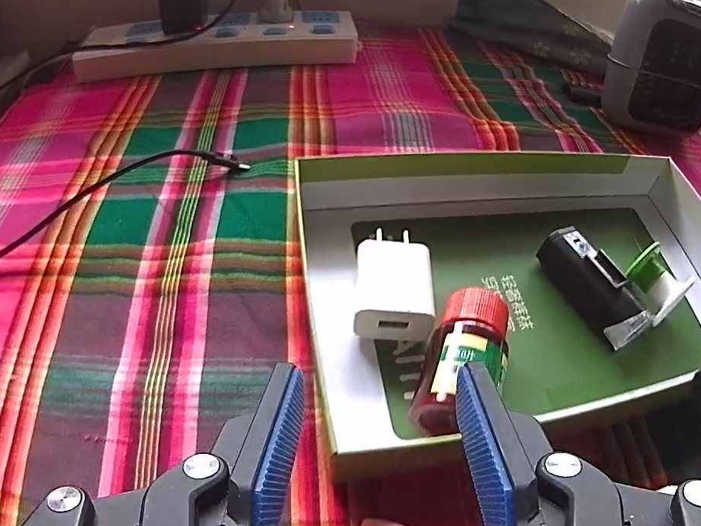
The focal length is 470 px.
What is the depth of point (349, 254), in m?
0.233
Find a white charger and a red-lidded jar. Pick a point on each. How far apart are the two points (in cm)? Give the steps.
White charger: at (396, 308), depth ~ 18.8 cm
Red-lidded jar: at (473, 326), depth ~ 17.4 cm
Difference in the image plane ~ 2.9 cm
Depth difference = 18.8 - 17.4 = 1.4 cm
Straight-line distance = sqrt(difference in the image plane**2 + depth difference**2) = sqrt(2.9**2 + 1.4**2) = 3.2 cm
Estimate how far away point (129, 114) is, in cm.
31.0
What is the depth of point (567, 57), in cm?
44.3
